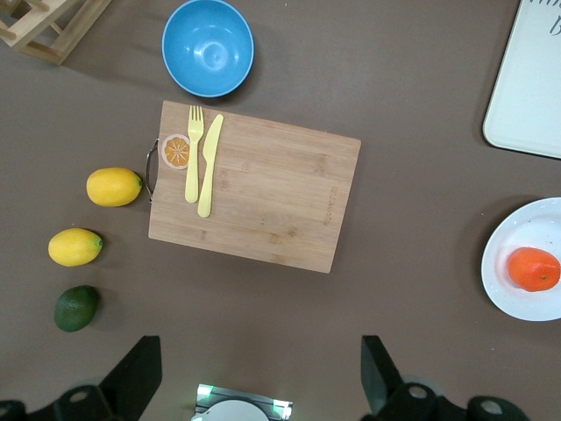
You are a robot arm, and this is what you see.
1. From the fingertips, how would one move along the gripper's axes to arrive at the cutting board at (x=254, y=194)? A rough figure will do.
4 cm to the left, 6 cm up and 42 cm forward in the gripper frame.
